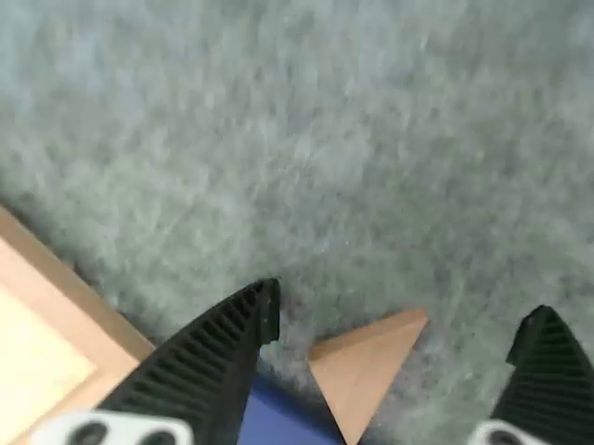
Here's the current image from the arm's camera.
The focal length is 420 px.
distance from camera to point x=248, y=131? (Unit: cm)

Maybe 10.9 cm.

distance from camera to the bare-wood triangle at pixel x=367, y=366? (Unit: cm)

Maybe 12.6 cm.

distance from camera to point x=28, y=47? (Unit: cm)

Maybe 10.3 cm.

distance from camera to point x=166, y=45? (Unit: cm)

Maybe 10.3 cm.

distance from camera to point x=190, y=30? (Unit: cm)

Maybe 10.3 cm.

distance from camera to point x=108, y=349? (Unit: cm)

Maybe 11.7 cm.

